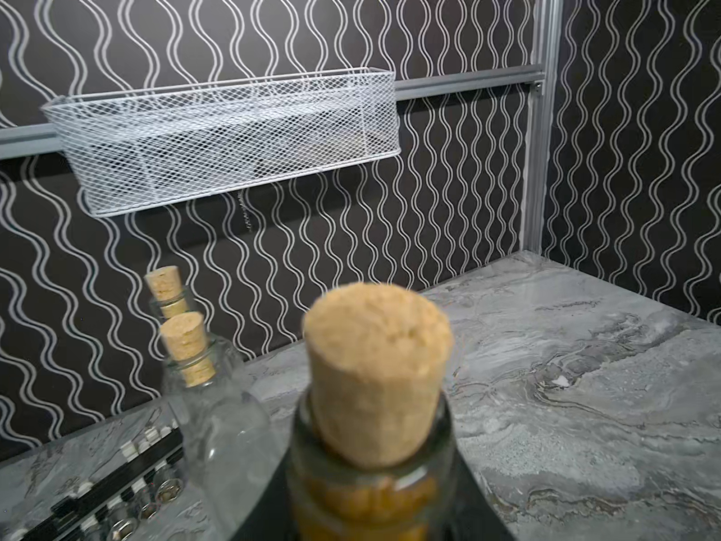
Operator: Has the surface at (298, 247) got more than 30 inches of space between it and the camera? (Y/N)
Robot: N
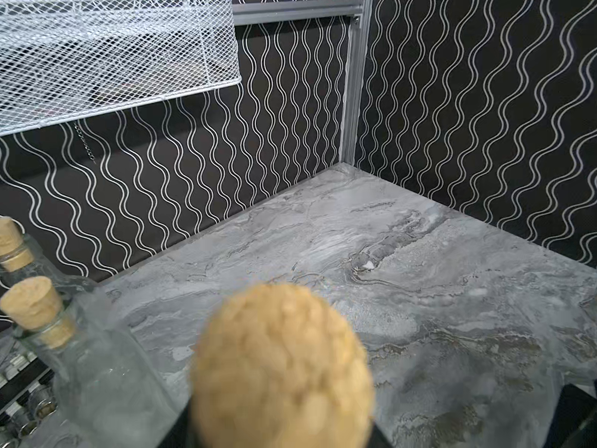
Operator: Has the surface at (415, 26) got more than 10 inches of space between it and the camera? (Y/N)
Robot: Y
